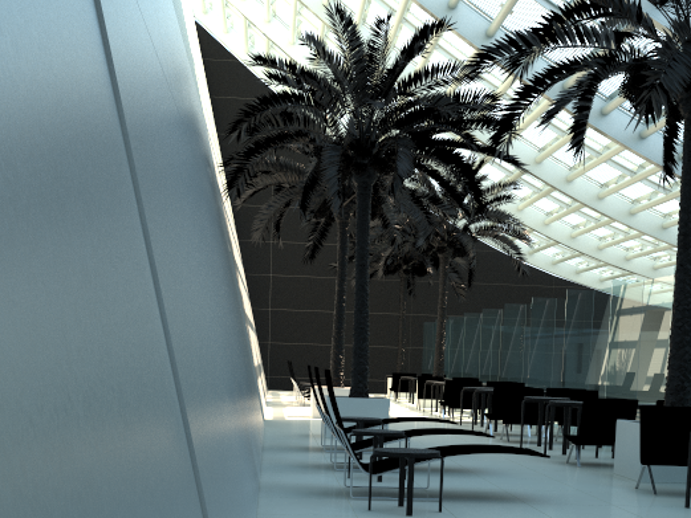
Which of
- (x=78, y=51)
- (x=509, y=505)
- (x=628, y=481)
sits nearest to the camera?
(x=78, y=51)

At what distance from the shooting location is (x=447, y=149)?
18.8 m

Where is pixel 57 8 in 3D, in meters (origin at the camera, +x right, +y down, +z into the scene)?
(-0.76, -0.64, 3.27)

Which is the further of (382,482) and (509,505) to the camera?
(382,482)

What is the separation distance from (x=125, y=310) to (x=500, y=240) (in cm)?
2976

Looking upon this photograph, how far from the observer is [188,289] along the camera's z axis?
244 inches

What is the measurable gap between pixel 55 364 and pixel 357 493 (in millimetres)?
8884

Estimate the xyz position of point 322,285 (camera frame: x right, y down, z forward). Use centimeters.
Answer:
(-83, 101, 4357)

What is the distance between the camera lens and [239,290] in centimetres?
2312

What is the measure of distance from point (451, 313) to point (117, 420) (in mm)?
41445

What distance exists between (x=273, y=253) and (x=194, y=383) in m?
38.5

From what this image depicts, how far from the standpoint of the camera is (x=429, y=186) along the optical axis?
31.6 m

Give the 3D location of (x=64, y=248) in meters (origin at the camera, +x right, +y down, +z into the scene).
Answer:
(-0.58, -0.02, 2.44)

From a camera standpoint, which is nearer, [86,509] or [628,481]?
[86,509]

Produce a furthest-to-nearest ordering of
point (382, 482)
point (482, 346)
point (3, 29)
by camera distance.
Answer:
point (482, 346)
point (382, 482)
point (3, 29)

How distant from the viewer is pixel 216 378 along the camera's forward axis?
7.17 m

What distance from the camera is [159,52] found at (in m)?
8.69

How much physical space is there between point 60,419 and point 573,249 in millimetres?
36613

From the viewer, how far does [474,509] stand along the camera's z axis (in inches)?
384

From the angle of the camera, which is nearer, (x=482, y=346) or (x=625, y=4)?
(x=625, y=4)

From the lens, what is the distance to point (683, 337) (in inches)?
522

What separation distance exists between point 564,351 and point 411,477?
41.2ft

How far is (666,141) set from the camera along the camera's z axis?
15.4 m
